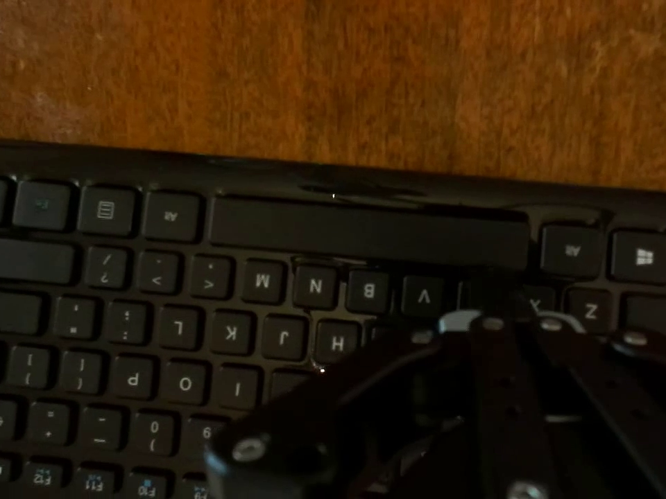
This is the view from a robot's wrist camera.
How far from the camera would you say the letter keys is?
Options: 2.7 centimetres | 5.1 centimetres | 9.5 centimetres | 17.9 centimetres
17.9 centimetres
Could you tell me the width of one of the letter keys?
1.3 centimetres.
